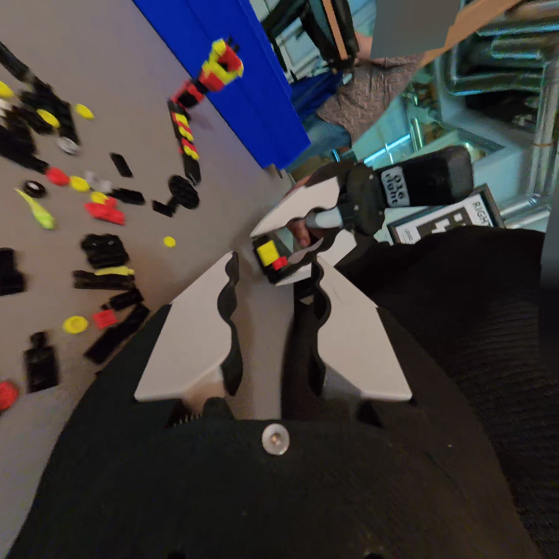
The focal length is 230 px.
For the point at x=159, y=77 versus the point at x=23, y=483, the deeper object is the point at x=159, y=77.
Depth comparison of the point at x=10, y=500 and the point at x=412, y=107: the farther is the point at x=412, y=107.
The scene depth at the point at x=182, y=504 is 4.1 cm.
